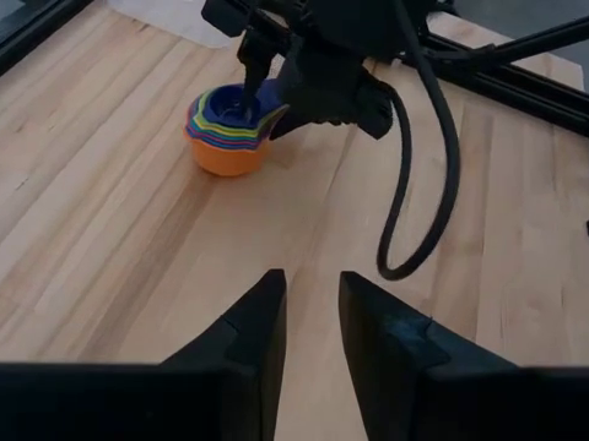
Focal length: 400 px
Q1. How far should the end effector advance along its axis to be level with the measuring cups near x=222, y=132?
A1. 11.1 inches.

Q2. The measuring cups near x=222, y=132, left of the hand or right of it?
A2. Left.

